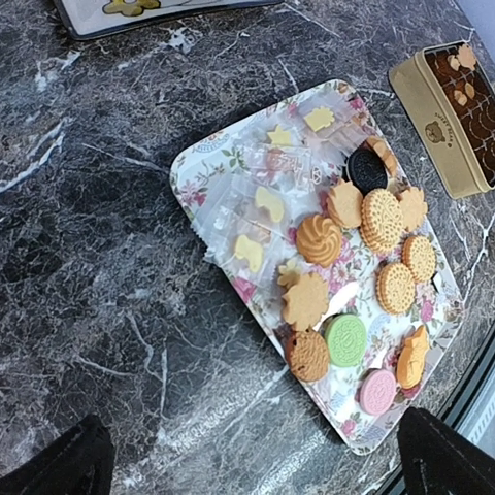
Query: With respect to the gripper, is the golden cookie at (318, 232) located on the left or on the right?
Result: right
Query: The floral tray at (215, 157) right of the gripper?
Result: nope
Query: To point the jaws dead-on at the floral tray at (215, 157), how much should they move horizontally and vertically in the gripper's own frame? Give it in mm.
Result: left 28 and up 47
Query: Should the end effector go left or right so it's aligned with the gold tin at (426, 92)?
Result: right
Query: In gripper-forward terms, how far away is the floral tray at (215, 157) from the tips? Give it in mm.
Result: 185
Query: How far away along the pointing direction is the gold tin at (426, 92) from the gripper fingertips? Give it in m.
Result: 0.315
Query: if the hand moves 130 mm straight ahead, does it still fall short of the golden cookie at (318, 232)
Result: yep
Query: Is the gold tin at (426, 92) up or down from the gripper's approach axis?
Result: up
